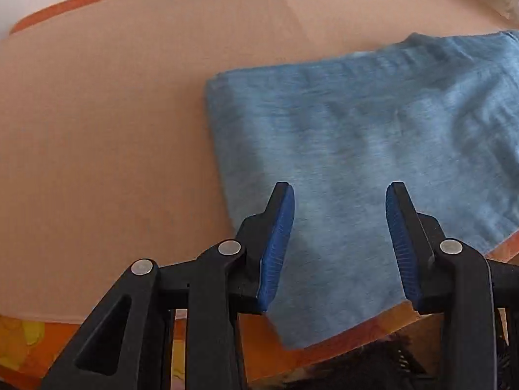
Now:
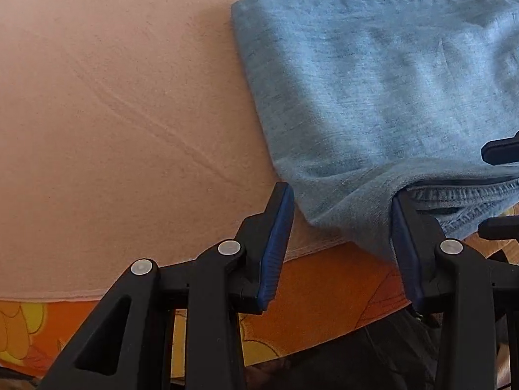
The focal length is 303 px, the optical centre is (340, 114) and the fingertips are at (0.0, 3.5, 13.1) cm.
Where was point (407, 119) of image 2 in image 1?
[353, 189]
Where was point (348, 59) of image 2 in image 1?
[302, 134]
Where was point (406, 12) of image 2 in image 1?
[366, 82]
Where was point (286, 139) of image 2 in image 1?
[241, 206]
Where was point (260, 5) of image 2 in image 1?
[229, 83]
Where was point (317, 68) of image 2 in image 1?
[273, 142]
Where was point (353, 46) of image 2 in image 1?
[309, 121]
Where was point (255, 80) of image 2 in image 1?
[220, 153]
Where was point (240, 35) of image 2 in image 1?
[210, 111]
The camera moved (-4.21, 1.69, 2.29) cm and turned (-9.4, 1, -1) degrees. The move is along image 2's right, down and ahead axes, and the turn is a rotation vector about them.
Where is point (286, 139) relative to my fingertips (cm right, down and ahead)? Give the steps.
Same point in image 1: (241, 206)
Lens distortion: too large to triangulate
Depth by eye ≈ 17.4 cm
Right of the camera = (x − centre x) × depth ÷ focal length = (286 − 340) × 17.4 ÷ 303 = -3.1 cm
Down from the camera = (y − centre y) × depth ÷ focal length = (139 − 114) × 17.4 ÷ 303 = 1.4 cm
Offset = (right, down, depth) − fingertips = (-3.1, 1.4, 17.4) − (0.0, 3.5, 13.1) = (-3.1, -2.1, 4.3) cm
Between the fingers? no
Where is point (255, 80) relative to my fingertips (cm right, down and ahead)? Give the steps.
Same point in image 1: (220, 153)
Lens distortion: too large to triangulate
Depth by eye ≈ 19.8 cm
Right of the camera ≈ -5.7 cm
Down from the camera ≈ -2.3 cm
Offset = (right, down, depth) − fingertips = (-5.7, -2.3, 19.8) − (0.0, 3.5, 13.1) = (-5.7, -5.8, 6.7) cm
Between the fingers? no
